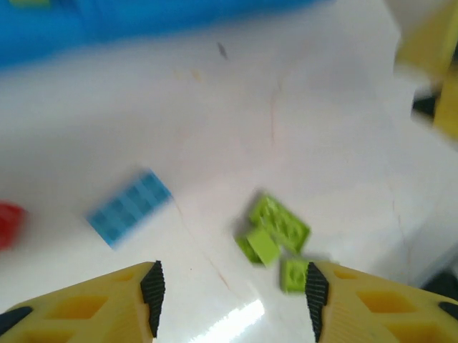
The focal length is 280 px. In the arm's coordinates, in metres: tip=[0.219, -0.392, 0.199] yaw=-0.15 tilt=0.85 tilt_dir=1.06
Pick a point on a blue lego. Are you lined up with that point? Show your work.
Blue lego: at (147, 193)
Where the gripper would land if lowered straight down: (162, 271)
Offset right in the image ≈ -0.020 m
Offset up in the image ≈ 0.062 m
Image right, in the arm's axes = (cos(yaw), sin(yaw)) = (cos(-0.15), sin(-0.15)) = (0.989, -0.149)
Image up, in the arm's axes = (-sin(yaw), cos(yaw)) = (0.149, 0.989)
Move = offset right × image right + offset up × image up = -0.020 × (0.989, -0.149) + 0.062 × (0.149, 0.989) = (-0.011, 0.064) m
New position = tip + move = (0.219, -0.392) + (-0.011, 0.064) = (0.208, -0.328) m
Length of the move = √((-0.011)² + 0.064²) = 0.065 m
Lined up (within 0.02 m)? 0.065 ≥ 0.02, so no
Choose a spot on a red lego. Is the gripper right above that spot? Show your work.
Red lego: at (11, 214)
Where the gripper would land if lowered straight down: (162, 271)
Offset right in the image ≈ -0.110 m
Offset up in the image ≈ 0.040 m
Image right, in the arm's axes = (cos(yaw), sin(yaw)) = (cos(-0.15), sin(-0.15)) = (0.989, -0.149)
Image up, in the arm's axes = (-sin(yaw), cos(yaw)) = (0.149, 0.989)
Move = offset right × image right + offset up × image up = -0.110 × (0.989, -0.149) + 0.040 × (0.149, 0.989) = (-0.103, 0.056) m
New position = tip + move = (0.219, -0.392) + (-0.103, 0.056) = (0.116, -0.336) m
Length of the move = √((-0.103)² + 0.056²) = 0.117 m
Lined up (within 0.02 m)? 0.117 ≥ 0.02, so no
